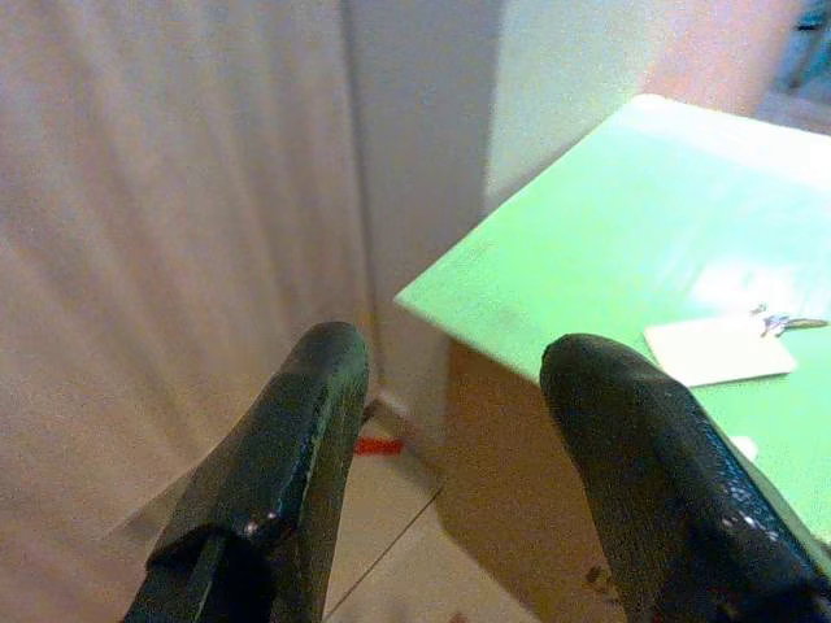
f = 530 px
Prompt: How long is the tag at <717, 348> from one end to the other (millimeters)?
Response: 88 millimetres

Prompt: What's the depth to the tag at <717, 348> (millimeters)?
Response: 353 millimetres

